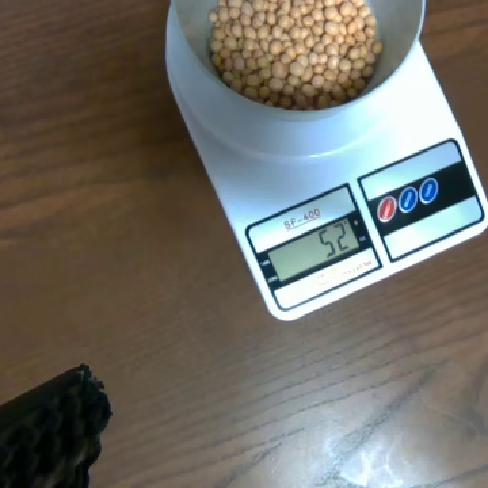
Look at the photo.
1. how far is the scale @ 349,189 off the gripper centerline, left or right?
Best guess: 0.026 meters to the right.
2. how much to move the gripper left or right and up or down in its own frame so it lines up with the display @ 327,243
Go 0.013 meters to the right and 0.043 meters down.
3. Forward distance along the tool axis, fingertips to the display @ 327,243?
About 0.166 meters along the axis.
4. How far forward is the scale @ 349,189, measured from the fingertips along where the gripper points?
Something like 0.181 meters.
